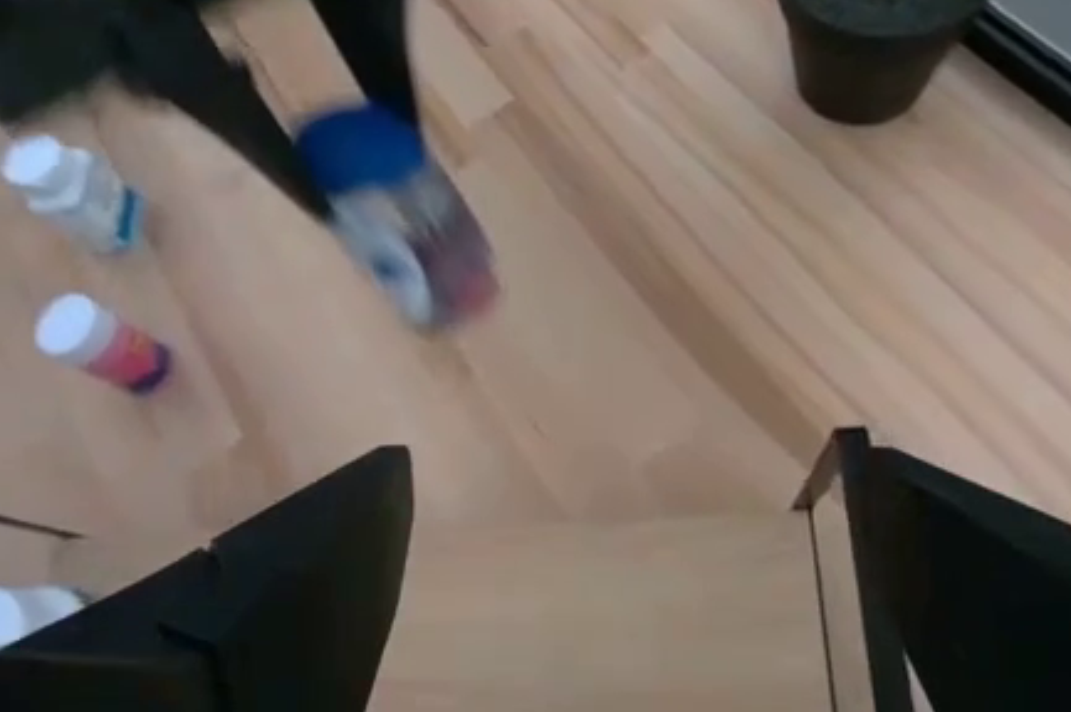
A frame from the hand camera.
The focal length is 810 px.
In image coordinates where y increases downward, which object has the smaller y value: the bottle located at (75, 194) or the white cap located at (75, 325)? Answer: The bottle.
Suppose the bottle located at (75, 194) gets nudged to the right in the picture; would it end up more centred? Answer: Yes.
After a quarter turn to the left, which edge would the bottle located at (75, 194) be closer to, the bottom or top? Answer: Bottom.
